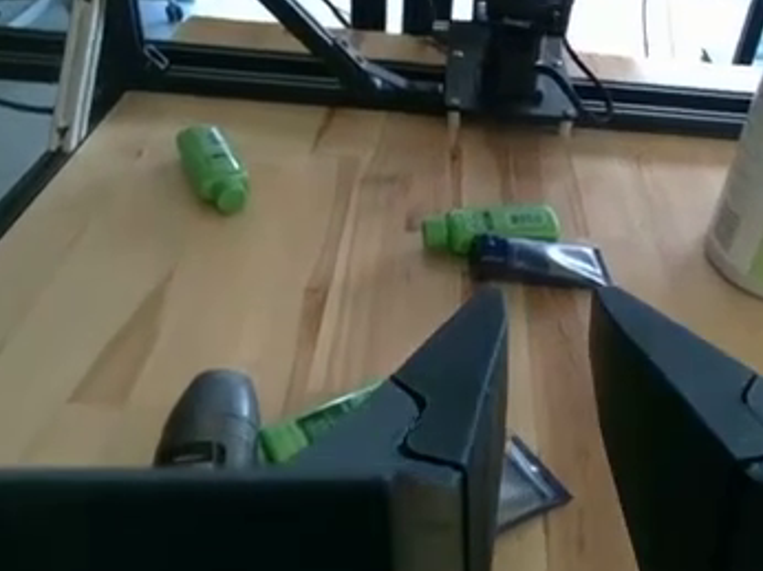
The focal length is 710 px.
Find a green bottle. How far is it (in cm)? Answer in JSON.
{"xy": [215, 168], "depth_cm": 53.3}
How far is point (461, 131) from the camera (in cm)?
66.4
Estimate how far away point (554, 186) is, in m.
0.605
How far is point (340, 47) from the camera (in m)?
0.645
